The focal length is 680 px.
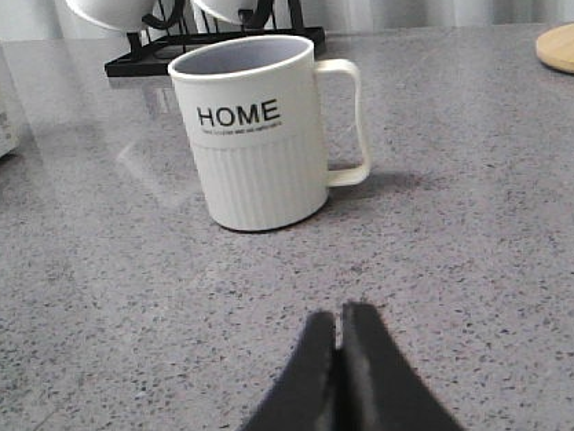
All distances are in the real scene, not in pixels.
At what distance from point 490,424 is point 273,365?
9.3 cm

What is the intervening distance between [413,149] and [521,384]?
23.5cm

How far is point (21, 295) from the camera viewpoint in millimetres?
382

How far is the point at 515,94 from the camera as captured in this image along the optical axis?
525mm

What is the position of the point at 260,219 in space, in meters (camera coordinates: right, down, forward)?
(-0.015, 0.002, 0.390)

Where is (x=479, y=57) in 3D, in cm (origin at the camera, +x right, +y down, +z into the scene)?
(18.3, -15.0, 62.7)

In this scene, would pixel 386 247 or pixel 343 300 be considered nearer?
pixel 343 300

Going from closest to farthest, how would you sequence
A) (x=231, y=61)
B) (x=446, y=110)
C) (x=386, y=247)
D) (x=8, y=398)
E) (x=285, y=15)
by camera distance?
(x=8, y=398)
(x=386, y=247)
(x=231, y=61)
(x=446, y=110)
(x=285, y=15)

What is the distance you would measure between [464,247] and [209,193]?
0.150 metres

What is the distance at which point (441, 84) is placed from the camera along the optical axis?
1.882ft

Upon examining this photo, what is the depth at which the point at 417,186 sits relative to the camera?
1.357ft

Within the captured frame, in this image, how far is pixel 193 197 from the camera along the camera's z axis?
1.489ft

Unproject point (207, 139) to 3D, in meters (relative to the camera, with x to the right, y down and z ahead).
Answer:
(-0.043, -0.041, 0.372)

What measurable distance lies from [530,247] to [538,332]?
0.219ft

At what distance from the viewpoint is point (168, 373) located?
0.989 feet

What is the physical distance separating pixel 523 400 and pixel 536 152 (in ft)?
0.723

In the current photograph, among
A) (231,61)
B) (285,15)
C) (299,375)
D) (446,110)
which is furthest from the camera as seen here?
(285,15)

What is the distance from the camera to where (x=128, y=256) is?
39.9cm

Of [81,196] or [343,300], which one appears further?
[81,196]

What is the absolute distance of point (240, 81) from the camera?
1.132ft

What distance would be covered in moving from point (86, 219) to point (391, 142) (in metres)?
0.215

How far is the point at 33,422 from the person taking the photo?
0.955 feet

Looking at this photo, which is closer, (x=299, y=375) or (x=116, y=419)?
(x=299, y=375)
